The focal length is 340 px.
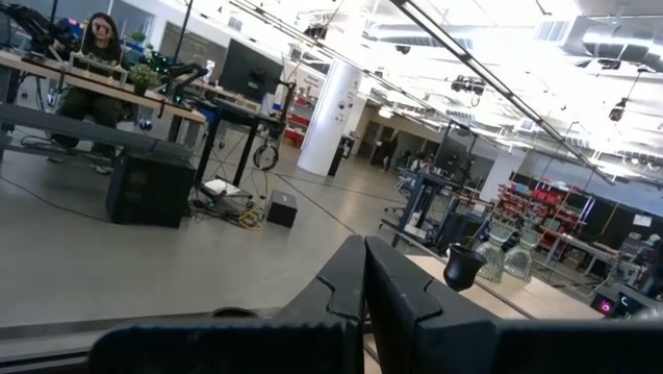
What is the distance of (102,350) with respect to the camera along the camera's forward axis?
3.6cm

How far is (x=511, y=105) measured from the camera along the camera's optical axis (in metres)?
4.748

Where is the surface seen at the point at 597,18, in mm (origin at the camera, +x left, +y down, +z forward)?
(-2256, -1427, 2820)

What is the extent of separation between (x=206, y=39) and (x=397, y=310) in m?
5.361

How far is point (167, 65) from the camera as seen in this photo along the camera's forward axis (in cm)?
270.8

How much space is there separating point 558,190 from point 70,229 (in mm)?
5217

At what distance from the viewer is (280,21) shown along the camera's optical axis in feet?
16.413

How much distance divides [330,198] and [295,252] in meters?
1.997

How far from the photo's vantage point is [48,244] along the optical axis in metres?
1.907

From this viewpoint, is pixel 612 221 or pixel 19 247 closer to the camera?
pixel 19 247

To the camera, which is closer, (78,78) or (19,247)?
(19,247)

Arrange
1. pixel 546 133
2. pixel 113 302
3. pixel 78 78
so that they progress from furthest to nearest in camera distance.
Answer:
1. pixel 546 133
2. pixel 78 78
3. pixel 113 302

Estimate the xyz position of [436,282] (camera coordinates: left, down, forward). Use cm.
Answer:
(-2.3, 2.1, 7.3)

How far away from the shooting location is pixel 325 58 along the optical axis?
539.7 centimetres

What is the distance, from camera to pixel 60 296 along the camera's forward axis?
1.565m

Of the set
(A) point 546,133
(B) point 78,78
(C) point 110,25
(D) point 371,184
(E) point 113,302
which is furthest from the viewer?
(D) point 371,184

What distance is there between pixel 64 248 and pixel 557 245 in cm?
507.1

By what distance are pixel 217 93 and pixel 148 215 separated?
53.62 inches

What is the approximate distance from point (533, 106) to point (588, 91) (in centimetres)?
62.4

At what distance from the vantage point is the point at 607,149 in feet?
14.286

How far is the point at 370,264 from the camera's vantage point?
0.294ft

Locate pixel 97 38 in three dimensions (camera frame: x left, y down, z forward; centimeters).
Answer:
(173.1, -110.0, 248.8)

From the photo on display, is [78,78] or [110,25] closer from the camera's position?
[78,78]
